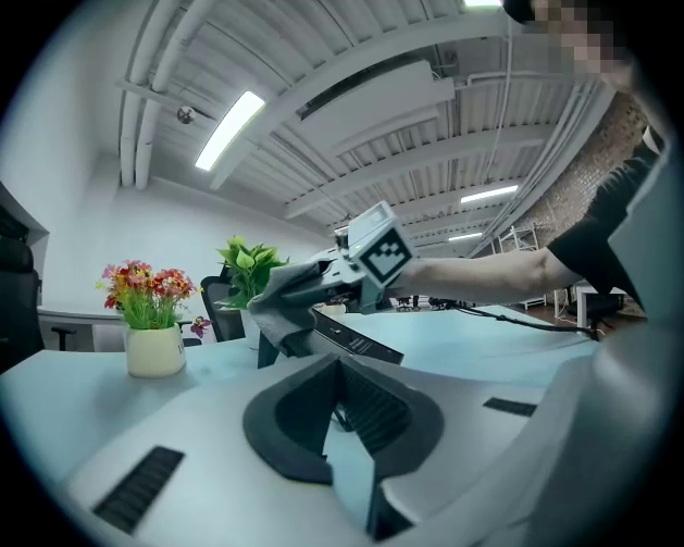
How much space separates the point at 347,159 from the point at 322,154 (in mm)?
481

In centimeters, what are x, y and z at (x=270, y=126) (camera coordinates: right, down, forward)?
(-88.9, -183.1, 153.1)

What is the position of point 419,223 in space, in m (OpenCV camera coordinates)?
(2.902, -1.880, 5.701)

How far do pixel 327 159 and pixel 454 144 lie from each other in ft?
7.493

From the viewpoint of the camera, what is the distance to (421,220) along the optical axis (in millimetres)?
5638

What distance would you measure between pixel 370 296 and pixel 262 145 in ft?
10.217

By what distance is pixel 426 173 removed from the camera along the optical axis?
3.135 m

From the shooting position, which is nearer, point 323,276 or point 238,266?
point 323,276

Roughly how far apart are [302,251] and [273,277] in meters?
4.483

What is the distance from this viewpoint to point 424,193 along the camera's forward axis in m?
3.959

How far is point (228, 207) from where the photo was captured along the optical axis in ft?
9.027

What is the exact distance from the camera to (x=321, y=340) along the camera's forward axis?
9.27 inches

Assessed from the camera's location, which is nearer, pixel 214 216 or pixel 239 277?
pixel 239 277

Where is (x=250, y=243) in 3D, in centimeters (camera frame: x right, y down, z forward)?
(-193.4, -64.6, 318.0)

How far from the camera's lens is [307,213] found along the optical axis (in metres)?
4.601

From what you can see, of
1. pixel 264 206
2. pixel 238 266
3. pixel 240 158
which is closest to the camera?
pixel 238 266

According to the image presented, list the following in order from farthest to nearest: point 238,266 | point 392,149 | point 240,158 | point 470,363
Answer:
point 392,149
point 240,158
point 238,266
point 470,363

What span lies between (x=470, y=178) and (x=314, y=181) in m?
3.866

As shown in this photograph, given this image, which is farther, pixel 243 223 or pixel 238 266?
pixel 243 223

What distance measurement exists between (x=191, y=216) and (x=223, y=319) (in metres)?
2.600

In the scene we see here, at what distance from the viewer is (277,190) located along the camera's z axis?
3.402m

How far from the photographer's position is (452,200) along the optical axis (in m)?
3.787

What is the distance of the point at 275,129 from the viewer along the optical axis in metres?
1.862
